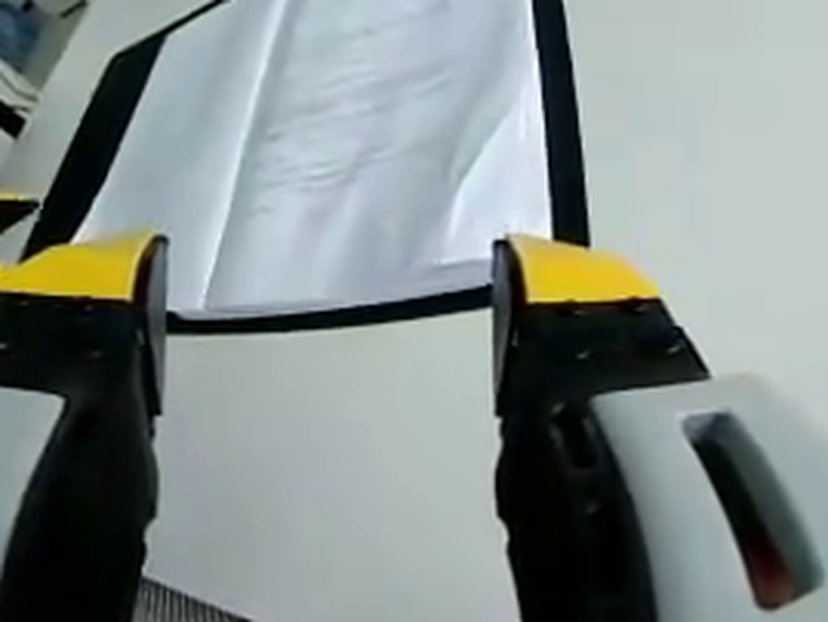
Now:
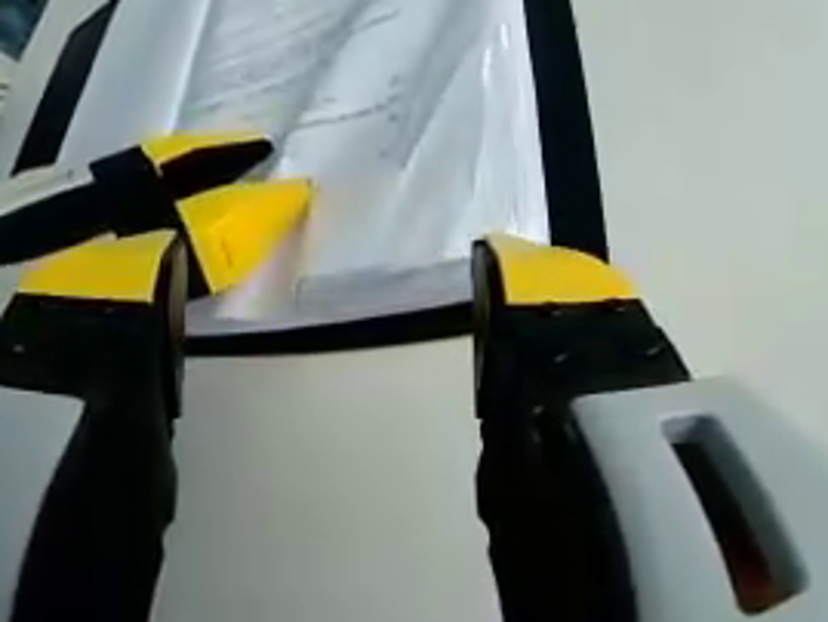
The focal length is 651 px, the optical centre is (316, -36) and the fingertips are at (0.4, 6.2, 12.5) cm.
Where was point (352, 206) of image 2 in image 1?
[400, 217]
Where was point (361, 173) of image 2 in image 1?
[402, 192]
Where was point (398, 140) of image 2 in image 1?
[440, 170]
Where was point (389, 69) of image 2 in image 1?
[432, 119]
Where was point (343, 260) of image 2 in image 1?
[373, 256]
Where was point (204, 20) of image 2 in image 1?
[267, 65]
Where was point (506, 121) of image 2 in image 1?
[528, 155]
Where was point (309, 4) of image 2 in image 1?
[361, 60]
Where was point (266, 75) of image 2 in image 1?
[324, 110]
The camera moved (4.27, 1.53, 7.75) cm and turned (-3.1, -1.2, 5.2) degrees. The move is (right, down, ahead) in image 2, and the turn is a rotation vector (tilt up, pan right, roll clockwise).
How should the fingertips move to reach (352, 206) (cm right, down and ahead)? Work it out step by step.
Match in image 1: (400, 217)
Lens distortion: too large to triangulate
Estimated depth ≈ 19.1 cm
Right of the camera ≈ 1.1 cm
Down from the camera ≈ 7.5 cm
Offset = (right, down, depth) - fingertips = (1.1, 7.5, 19.1) - (0.4, 6.2, 12.5) = (0.7, 1.3, 6.6) cm
If I closed now, would that point be between the fingertips? no
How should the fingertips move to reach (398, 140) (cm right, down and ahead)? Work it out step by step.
Match in image 1: (440, 170)
Lens distortion: too large to triangulate
Estimated depth ≈ 19.5 cm
Right of the camera = (x - centre x) × depth / focal length = (398 - 316) × 19.5 / 651 = 2.5 cm
Down from the camera = (y - centre y) × depth / focal length = (140 - (-36)) × 19.5 / 651 = 5.3 cm
Offset = (right, down, depth) - fingertips = (2.5, 5.3, 19.5) - (0.4, 6.2, 12.5) = (2.1, -0.9, 7.0) cm
If I closed now, would that point be between the fingertips? no
